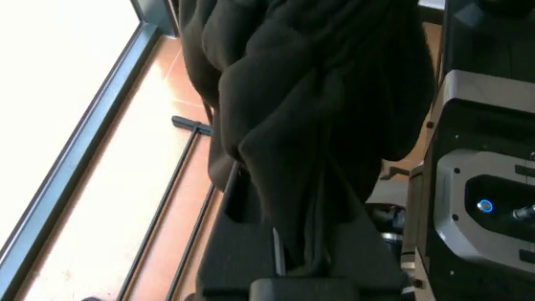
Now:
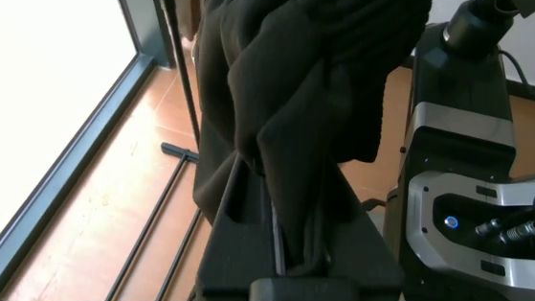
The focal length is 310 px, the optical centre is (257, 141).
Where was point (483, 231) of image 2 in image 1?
[522, 216]
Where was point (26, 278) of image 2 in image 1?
[53, 253]
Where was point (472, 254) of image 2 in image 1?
[509, 242]
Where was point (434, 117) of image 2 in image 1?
[466, 87]
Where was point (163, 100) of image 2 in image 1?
[170, 70]
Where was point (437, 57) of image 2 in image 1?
[471, 15]
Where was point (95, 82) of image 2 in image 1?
[100, 56]
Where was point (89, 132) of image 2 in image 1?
[99, 109]
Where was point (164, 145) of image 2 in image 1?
[174, 118]
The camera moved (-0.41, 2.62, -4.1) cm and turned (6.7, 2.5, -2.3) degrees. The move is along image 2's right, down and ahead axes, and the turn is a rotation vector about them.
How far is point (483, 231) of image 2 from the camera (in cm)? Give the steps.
In image 1: (522, 216)
Lens distortion: small
Without the rotation = (522, 216) rotated by (-6.7, -2.5, 2.3) degrees = (505, 263)
Disparity in y = 263 - 231 = 32 px
Pixels from centre = 263 - 141 = 122 px
Depth = (focal length * move down - pixels from centre * move ahead) / disparity = (310 * 2.62 - 122 * (-4.1)) / 32 = (812.2 - (-500.2)) / 32 = 1312.4 / 32 = 41.0 cm
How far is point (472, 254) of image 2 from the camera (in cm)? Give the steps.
In image 1: (509, 242)
Lens distortion: small
Without the rotation = (509, 242) rotated by (-6.7, -2.5, 2.3) degrees = (494, 290)
Disparity in y = 290 - 254 = 36 px
Pixels from centre = 290 - 141 = 149 px
Depth = (focal length * move down - pixels from centre * move ahead) / disparity = (310 * 2.62 - 149 * (-4.1)) / 36 = (812.2 - (-610.9)) / 36 = 1423.1 / 36 = 39.5 cm
